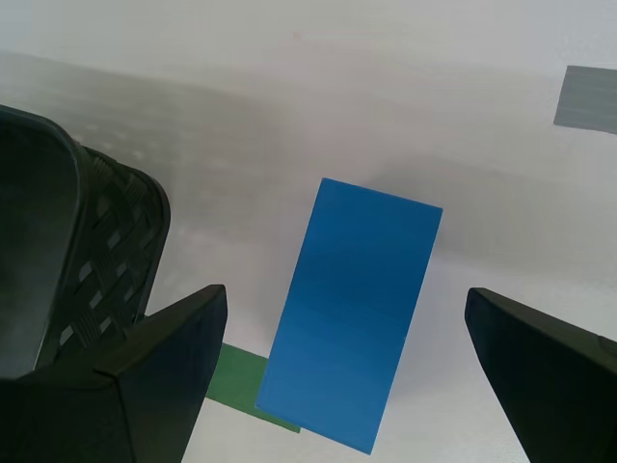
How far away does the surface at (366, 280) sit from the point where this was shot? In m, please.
0.121 meters or so.
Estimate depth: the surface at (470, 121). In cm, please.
16.0 centimeters, roughly.
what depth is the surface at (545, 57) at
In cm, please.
I'd say 15.5 centimeters.
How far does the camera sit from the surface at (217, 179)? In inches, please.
Somewhere near 7.1 inches.
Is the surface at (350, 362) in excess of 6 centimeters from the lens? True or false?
True.
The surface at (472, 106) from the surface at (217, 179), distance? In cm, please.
It comes to 12.1 centimeters.
